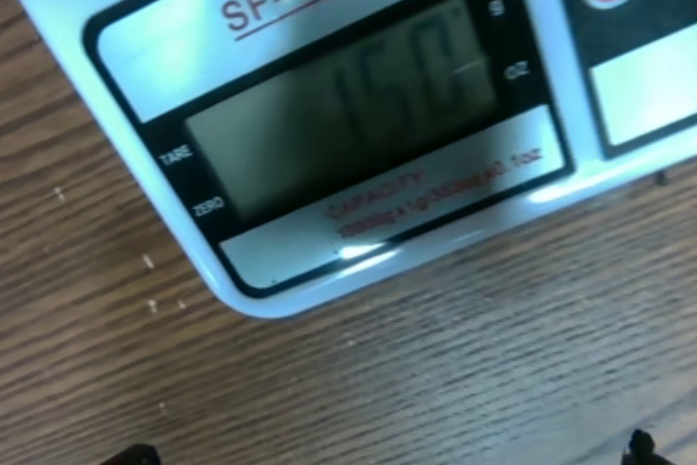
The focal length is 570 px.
(1) Please check if the display seen at [338, 119]'s width goes beyond 5 cm.
Solution: No.
(2) wondering how long the display seen at [338, 119] is
No need to be exact.
Solution: 5 cm.
